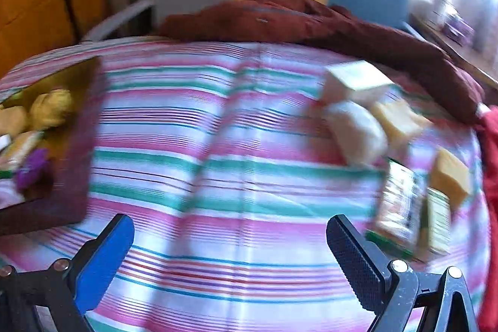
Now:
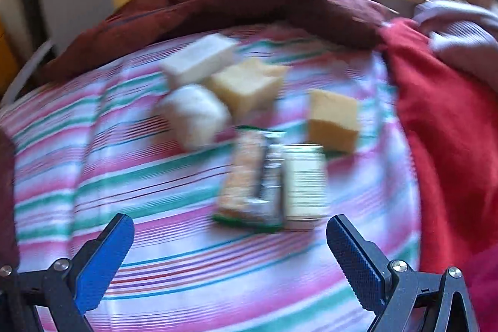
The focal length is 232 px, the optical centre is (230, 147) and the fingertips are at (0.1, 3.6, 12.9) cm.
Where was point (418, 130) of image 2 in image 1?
[495, 207]
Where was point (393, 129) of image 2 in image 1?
[481, 200]
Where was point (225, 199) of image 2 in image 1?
[383, 220]
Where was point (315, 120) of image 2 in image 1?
[444, 174]
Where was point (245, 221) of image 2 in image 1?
[396, 244]
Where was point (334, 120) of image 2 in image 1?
[456, 179]
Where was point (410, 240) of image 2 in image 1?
[479, 290]
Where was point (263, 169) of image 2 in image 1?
[410, 202]
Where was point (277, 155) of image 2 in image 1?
[418, 194]
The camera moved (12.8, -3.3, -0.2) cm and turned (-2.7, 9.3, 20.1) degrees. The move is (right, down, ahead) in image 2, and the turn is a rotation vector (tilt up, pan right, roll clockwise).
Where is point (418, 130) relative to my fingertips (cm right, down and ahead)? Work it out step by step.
Match in image 1: (495, 207)
Lens distortion: too large to triangulate
Depth by eye ≈ 20.0 cm
Right of the camera ≈ 21.5 cm
Down from the camera ≈ -2.0 cm
From the fingertips = (right, down, depth) - fingertips = (21.5, -2.0, 20.0) - (0.1, 3.6, 12.9) = (21.4, -5.6, 7.1) cm
If I closed now, would that point be between the fingertips? no
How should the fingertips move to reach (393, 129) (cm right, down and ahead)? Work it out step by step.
Match in image 1: (481, 200)
Lens distortion: too large to triangulate
Depth by eye ≈ 21.4 cm
Right of the camera ≈ 18.4 cm
Down from the camera ≈ -2.0 cm
From the fingertips = (right, down, depth) - fingertips = (18.4, -2.0, 21.4) - (0.1, 3.6, 12.9) = (18.3, -5.6, 8.5) cm
If I closed now, would that point be between the fingertips? no
